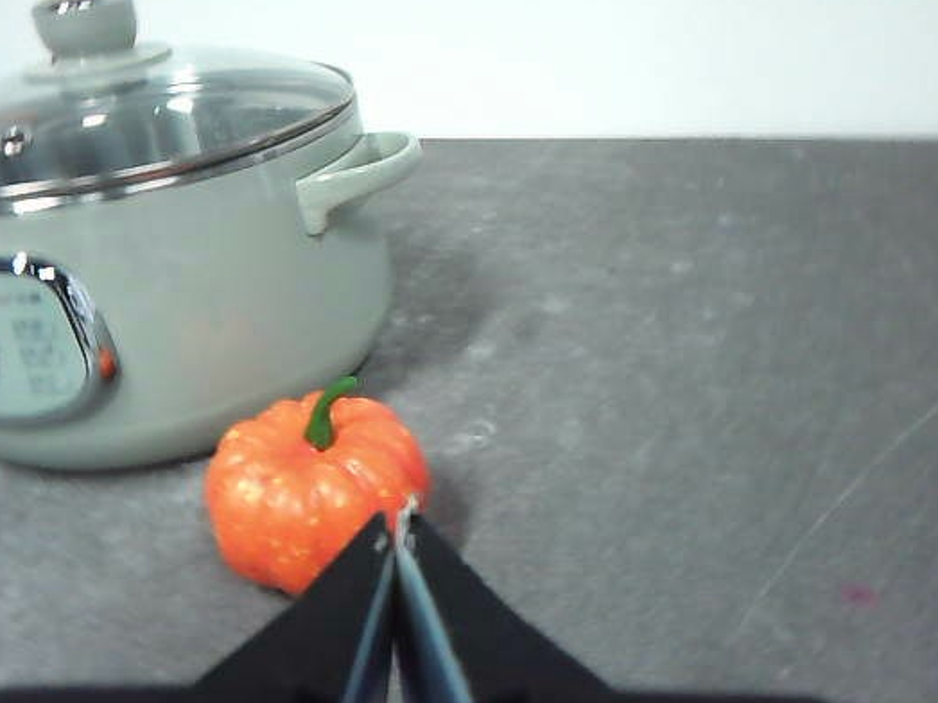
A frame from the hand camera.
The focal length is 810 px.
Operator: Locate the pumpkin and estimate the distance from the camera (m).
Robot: [302, 495], 0.275 meters
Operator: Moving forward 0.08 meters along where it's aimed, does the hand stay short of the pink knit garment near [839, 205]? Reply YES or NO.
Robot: There isn't a pink knit garment in this view.
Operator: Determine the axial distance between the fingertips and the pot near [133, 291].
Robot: Looks like 0.192 meters.
